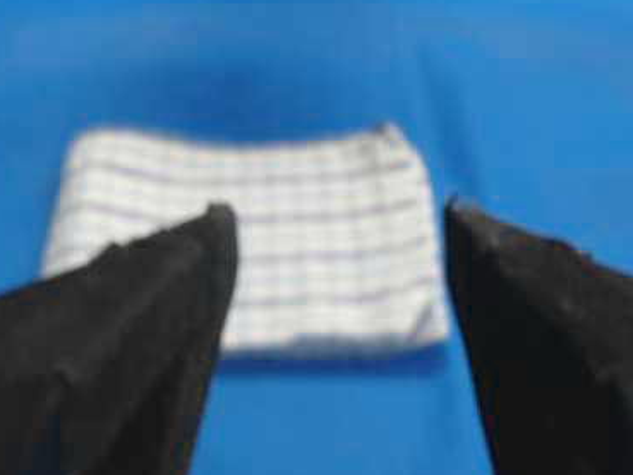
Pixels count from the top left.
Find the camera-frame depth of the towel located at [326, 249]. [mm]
The depth is 503 mm.
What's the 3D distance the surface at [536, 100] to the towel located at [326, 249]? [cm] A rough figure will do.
17 cm or so.
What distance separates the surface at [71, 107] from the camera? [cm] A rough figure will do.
Looks like 60 cm.
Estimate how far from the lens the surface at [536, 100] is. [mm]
601 mm.
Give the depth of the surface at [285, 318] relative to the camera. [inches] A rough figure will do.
Approximately 19 in.
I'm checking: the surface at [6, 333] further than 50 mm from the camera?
yes
